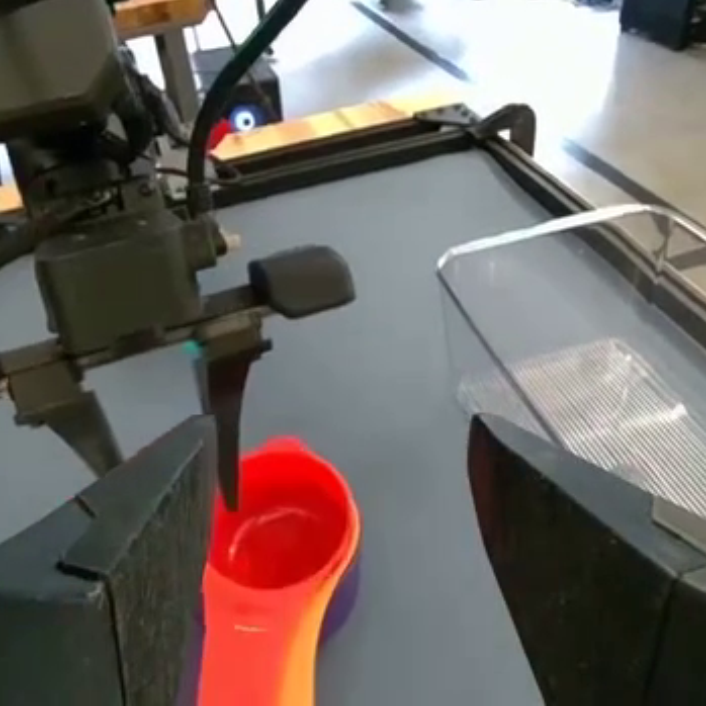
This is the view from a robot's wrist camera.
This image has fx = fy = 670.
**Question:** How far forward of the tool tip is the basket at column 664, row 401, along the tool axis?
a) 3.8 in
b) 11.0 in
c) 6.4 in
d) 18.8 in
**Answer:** b

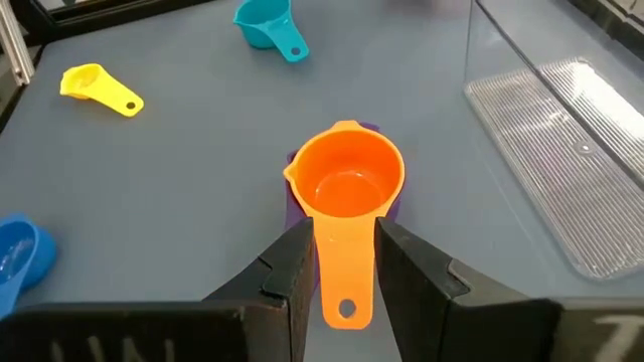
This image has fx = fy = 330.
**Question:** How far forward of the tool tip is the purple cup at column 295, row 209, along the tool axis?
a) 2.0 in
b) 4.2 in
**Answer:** b

